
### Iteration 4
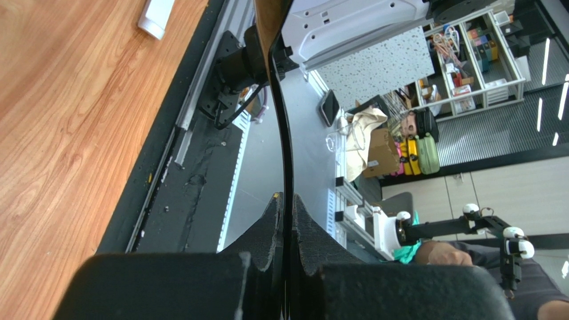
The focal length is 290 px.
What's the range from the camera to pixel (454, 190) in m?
The depth is 3.65 m.

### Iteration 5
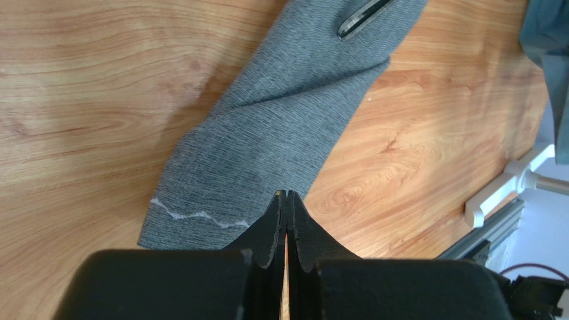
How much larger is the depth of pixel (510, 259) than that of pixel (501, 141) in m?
My estimate is 0.28 m.
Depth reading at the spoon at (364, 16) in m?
It's 0.17 m away.
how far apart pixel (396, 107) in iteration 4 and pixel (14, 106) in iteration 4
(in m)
I'd say 4.31 m.
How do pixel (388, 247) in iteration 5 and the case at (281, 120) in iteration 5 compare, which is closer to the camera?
The case at (281, 120) in iteration 5 is nearer.
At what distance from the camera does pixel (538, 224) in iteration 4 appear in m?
The depth is 3.06 m.
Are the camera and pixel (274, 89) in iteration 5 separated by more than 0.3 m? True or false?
false
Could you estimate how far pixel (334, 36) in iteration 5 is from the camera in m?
Roughly 0.17 m from the viewpoint.
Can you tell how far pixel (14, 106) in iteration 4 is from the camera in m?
I'd estimate 0.26 m.
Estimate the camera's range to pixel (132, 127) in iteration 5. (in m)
It's roughly 0.14 m from the lens.
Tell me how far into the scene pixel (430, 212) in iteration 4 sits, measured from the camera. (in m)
The camera is 3.71 m from pixel (430, 212) in iteration 4.
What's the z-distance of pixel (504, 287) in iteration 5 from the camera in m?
Approximately 0.45 m.
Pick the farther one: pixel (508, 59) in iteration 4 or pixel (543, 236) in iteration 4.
Pixel (508, 59) in iteration 4, I'd say.
